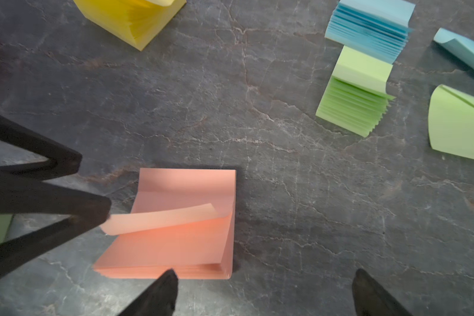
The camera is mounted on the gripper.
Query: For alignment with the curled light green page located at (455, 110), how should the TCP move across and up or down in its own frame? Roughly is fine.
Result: Right by 19 cm; up by 5 cm.
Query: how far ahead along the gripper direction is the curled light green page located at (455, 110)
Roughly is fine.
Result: Approximately 14 cm.
